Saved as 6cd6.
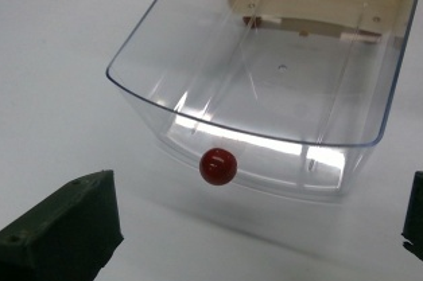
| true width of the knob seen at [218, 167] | 0.7 in |
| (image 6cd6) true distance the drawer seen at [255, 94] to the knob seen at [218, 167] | 3.3 in |
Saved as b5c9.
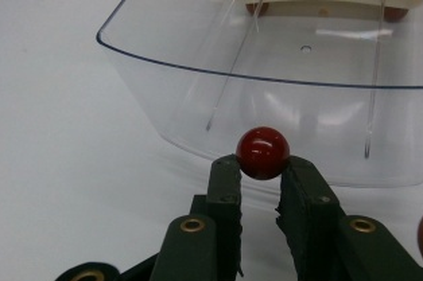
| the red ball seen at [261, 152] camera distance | 3.6 in |
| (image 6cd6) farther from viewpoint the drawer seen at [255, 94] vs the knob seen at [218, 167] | the drawer |
